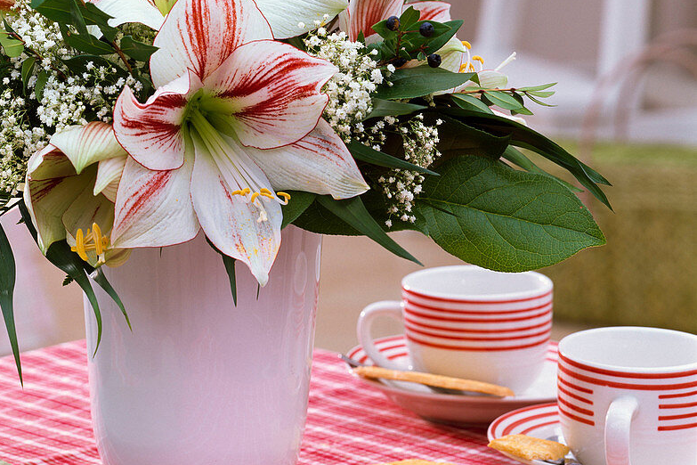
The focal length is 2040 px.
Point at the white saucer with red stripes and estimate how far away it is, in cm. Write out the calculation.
Position in the image: (457, 402)
Endpoints: (347, 354), (553, 399)
Size in the image = √((553 − 347)² + (399 − 354)²) = 211 px
Actual size ≈ 15.5 cm
Distance from the camera = focal length × actual size ÷ size in the image = 2040 × 15.5 ÷ 211 = 149.9 cm
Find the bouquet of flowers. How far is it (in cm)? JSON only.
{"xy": [190, 72], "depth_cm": 118.8}
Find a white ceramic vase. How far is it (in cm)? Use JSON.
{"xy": [205, 376], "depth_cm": 128.3}
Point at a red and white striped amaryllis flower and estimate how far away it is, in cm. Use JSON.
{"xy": [226, 130], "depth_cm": 122.8}
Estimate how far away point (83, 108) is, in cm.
119.7
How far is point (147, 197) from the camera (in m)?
1.189
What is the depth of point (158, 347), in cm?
128.5
